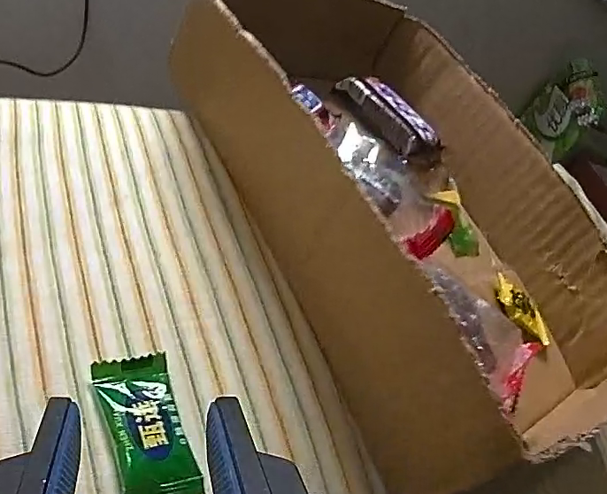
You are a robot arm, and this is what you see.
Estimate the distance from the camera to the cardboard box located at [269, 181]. Looks like 8.5 in.
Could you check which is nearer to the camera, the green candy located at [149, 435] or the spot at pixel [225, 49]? The closer one is the green candy located at [149, 435].
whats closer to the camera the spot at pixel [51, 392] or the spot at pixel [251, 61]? the spot at pixel [51, 392]
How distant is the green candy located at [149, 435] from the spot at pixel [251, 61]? I get 5.7 in.
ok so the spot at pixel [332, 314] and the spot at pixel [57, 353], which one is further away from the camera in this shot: The more distant is the spot at pixel [332, 314].
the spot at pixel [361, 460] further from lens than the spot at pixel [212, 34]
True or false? false
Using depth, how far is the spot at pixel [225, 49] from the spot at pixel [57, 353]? It comes to 5.6 in.
